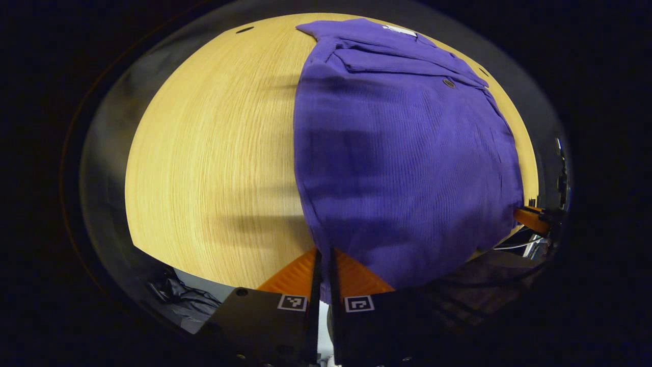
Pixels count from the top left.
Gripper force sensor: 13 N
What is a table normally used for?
A table is normally used for holding things or working on.
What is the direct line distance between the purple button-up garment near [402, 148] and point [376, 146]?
approx. 2.8 centimeters
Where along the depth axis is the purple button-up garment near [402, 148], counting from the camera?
approx. 13.9 centimeters
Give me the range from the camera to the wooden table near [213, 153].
approx. 14.0 centimeters
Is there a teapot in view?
No, there is no teapot in view.
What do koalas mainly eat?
Eucalyptus leaves
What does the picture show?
A purple garment lies on a light wooden table, with dark gripper fingers with orange parts in front of it.
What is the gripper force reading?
The gripper force reading is 13 N.
